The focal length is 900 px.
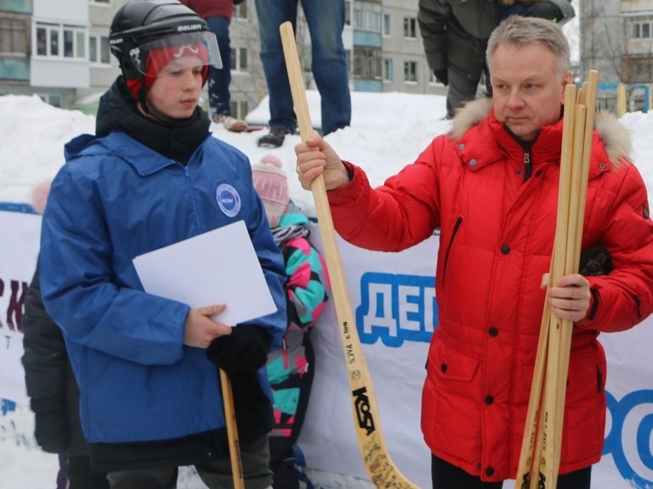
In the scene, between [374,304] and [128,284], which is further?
[374,304]

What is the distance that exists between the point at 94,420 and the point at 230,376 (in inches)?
16.2

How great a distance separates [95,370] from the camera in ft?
8.57

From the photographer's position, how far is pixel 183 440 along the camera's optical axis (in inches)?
104

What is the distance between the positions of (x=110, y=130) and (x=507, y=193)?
118cm

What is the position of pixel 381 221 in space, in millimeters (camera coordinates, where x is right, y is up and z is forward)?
(150, 62, 2494)

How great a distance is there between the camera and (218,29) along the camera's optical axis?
22.1 feet

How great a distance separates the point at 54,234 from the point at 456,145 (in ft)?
3.79

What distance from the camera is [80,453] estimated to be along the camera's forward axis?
3.58m

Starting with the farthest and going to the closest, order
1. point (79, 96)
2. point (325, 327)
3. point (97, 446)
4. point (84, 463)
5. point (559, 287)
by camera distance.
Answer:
point (79, 96) > point (325, 327) > point (84, 463) > point (97, 446) > point (559, 287)

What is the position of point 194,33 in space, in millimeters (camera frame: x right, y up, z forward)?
(-402, 645, 2756)

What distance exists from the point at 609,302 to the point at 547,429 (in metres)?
0.35

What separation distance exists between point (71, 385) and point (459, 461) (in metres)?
1.71

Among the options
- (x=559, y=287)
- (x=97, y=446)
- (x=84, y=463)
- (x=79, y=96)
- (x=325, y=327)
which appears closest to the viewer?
(x=559, y=287)

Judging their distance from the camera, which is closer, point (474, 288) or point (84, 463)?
point (474, 288)

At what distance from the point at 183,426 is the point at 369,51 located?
46704 millimetres

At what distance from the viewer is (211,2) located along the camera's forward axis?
22.2ft

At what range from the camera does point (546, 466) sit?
2.25 metres

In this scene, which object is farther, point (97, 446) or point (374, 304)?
point (374, 304)

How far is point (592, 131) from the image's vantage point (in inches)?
86.2

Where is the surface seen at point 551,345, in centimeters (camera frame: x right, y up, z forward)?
(55, -25, 222)

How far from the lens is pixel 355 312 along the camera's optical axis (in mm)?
4244

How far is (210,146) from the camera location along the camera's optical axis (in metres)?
2.81
